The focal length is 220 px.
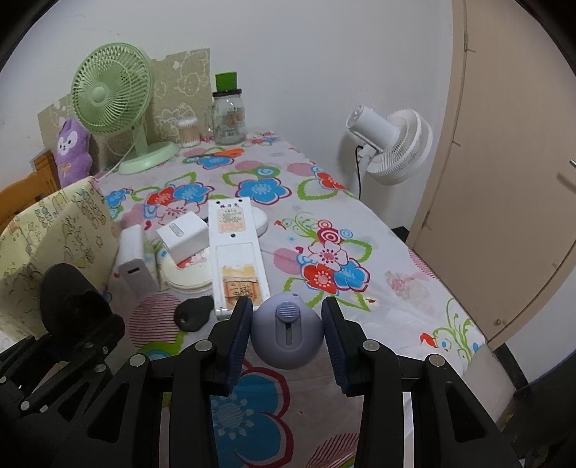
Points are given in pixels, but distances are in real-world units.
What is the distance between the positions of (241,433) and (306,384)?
0.06 meters

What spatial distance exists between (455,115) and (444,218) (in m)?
0.55

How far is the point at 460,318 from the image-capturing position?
0.520ft

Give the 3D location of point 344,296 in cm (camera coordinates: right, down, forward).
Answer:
(4.9, 5.4, 18.5)

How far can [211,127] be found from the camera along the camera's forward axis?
589mm

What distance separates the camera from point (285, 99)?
2.027 feet

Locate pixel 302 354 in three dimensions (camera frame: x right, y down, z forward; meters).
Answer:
(0.007, 0.058, 0.097)

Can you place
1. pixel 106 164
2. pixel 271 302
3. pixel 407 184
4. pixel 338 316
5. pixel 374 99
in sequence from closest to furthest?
pixel 338 316 < pixel 271 302 < pixel 106 164 < pixel 374 99 < pixel 407 184

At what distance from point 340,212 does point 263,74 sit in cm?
53.8

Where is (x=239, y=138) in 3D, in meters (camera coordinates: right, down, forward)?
(-0.120, -0.237, 0.513)

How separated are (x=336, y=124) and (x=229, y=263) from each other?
729 millimetres

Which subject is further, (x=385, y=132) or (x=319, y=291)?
(x=385, y=132)

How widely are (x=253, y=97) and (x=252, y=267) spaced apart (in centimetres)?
60.3

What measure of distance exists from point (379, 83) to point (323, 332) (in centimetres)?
89.9

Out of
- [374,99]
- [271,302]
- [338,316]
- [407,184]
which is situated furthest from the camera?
[407,184]

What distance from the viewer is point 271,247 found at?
232 millimetres

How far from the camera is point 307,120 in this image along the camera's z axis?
687 mm

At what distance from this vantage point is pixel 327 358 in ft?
0.47

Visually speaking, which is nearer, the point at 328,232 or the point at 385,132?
the point at 328,232

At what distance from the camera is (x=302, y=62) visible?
1.805 ft

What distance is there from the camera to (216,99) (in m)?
0.45

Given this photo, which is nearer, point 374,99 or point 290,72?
point 290,72

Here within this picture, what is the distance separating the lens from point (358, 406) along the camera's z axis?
11.2 centimetres
